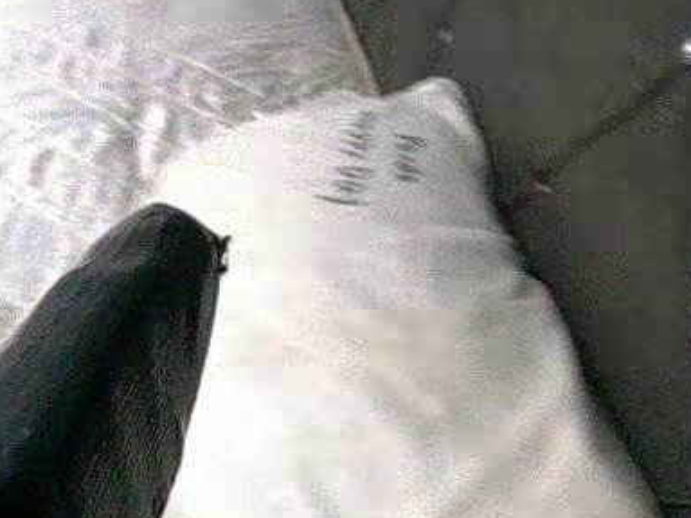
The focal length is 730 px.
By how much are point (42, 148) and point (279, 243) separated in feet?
1.690

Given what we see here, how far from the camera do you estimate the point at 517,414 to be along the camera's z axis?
376 mm

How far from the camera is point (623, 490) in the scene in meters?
0.343

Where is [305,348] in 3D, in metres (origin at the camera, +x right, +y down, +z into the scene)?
(-0.021, 0.048, 0.408)

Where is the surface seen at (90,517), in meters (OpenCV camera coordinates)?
(-0.023, 0.023, 0.069)

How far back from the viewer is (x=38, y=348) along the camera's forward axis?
0.225 feet

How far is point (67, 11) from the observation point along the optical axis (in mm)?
1199

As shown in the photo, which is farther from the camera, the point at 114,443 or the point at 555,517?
the point at 555,517

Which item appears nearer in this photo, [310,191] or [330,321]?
[330,321]

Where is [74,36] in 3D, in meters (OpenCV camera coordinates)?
(-0.407, -0.336, 1.119)

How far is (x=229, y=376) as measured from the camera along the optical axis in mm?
405

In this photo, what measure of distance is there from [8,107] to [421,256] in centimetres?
69.9

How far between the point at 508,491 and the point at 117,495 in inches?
11.71

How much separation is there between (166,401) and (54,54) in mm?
1105

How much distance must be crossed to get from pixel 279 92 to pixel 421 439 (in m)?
0.757

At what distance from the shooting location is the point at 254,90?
1.032m

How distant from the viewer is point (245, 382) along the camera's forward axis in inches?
15.76

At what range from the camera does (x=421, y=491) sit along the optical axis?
13.51 inches

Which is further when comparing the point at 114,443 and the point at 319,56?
the point at 319,56

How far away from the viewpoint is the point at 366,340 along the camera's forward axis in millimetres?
408

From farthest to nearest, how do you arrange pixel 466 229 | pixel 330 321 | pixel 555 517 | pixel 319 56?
pixel 319 56
pixel 466 229
pixel 330 321
pixel 555 517

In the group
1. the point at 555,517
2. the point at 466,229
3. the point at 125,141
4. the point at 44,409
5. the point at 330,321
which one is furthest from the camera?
the point at 125,141

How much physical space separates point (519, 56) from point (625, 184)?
19.7 centimetres
